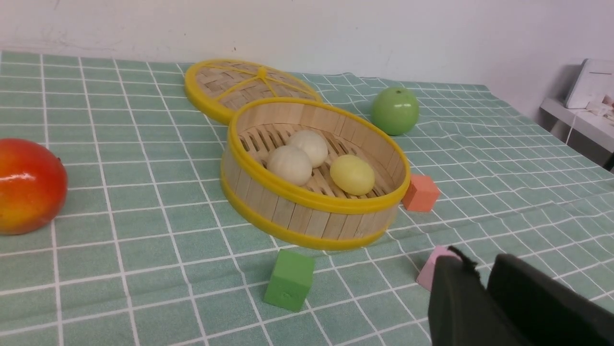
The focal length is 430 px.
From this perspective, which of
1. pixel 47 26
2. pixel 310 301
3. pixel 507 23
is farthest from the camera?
pixel 507 23

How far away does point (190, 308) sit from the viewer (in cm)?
35.1

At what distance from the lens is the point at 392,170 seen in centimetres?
54.6

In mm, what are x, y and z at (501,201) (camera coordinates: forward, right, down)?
(650, 287, 34)

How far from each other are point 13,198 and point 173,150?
0.21 meters

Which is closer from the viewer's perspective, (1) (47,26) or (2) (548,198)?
(1) (47,26)

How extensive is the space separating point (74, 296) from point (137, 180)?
153 mm

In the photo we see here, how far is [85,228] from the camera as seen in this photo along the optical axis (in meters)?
0.39

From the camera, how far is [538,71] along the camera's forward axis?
1208 millimetres

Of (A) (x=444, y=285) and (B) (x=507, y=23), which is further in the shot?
(B) (x=507, y=23)

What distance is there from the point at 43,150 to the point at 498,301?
1.223 ft

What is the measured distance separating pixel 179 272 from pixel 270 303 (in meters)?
0.08

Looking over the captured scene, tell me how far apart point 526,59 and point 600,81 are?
33.9 cm

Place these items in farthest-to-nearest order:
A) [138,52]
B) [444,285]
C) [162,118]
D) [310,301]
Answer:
1. [138,52]
2. [162,118]
3. [310,301]
4. [444,285]

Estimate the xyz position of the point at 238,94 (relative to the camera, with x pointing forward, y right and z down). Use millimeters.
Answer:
(648, -105, -125)

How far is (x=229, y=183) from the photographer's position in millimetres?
466

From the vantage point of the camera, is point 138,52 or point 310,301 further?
point 138,52

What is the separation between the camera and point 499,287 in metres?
0.10

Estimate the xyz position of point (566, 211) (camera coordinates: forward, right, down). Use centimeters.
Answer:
(67.6, 40.0, 5.2)

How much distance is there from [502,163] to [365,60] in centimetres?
34.3

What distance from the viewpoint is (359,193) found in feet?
1.63

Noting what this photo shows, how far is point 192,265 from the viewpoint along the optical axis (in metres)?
0.39

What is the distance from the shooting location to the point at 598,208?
72.1cm
